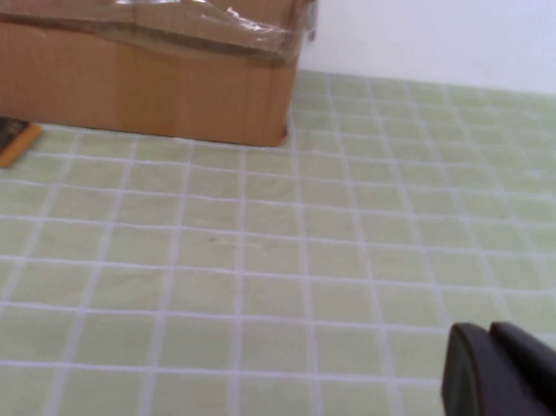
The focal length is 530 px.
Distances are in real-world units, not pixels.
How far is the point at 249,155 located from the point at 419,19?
0.931 feet

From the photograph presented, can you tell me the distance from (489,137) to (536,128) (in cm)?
7.7

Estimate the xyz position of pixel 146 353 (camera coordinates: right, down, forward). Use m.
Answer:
(-0.079, 0.088, 0.315)

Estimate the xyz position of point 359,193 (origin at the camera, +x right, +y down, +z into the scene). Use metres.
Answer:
(0.073, -0.013, 0.471)

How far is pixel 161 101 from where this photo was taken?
46.4cm

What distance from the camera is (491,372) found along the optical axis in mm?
91

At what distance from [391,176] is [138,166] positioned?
0.231 meters

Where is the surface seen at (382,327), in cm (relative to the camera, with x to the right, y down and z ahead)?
(7.1, 8.2, 35.8)

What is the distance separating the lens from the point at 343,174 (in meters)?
0.488

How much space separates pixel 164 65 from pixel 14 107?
0.143m

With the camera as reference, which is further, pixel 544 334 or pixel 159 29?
pixel 159 29

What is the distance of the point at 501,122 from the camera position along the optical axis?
616mm

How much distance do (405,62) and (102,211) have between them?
42.2 cm

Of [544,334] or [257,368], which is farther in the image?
[544,334]

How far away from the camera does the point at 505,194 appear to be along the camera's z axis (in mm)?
504

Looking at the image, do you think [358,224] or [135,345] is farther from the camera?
[358,224]

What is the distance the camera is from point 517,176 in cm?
53.1

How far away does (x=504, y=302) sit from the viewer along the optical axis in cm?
39.5

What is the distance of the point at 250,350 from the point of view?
0.328 meters

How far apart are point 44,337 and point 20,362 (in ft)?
0.065

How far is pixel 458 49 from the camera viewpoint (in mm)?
644

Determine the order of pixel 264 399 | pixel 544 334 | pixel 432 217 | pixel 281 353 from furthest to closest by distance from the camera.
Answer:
pixel 432 217
pixel 544 334
pixel 281 353
pixel 264 399

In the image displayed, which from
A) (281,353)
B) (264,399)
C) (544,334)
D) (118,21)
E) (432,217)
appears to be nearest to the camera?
(264,399)
